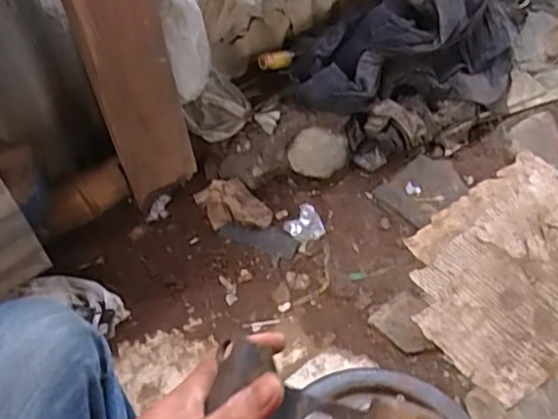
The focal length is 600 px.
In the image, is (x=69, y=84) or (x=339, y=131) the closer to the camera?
(x=69, y=84)

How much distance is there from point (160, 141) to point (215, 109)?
157mm

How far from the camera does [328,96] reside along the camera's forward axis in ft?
3.381

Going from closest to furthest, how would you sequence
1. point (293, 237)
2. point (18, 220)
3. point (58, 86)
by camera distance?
point (18, 220) < point (58, 86) < point (293, 237)

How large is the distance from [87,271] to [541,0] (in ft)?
3.937

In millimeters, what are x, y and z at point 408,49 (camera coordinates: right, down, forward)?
(225, -278, 1026)

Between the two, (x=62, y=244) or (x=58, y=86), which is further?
(x=62, y=244)

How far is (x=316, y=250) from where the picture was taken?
1010 mm

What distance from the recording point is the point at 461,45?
1090 mm

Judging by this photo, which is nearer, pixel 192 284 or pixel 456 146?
pixel 192 284

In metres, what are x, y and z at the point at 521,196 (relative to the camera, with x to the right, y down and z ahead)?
(0.423, -0.023, 1.024)

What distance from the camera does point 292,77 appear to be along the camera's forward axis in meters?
1.067

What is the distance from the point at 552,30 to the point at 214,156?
2.768 ft

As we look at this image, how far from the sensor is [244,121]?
42.55 inches

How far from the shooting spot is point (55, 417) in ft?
1.198

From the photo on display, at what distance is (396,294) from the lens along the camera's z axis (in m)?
0.939

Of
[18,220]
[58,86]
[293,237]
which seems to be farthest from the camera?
[293,237]

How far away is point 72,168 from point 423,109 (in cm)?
62.3

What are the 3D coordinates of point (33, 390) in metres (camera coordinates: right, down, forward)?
(-0.144, 0.106, 0.358)

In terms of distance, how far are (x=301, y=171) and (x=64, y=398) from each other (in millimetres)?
745

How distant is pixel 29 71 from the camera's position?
887 millimetres

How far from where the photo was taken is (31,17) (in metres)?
0.833

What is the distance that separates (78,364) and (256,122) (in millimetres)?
740
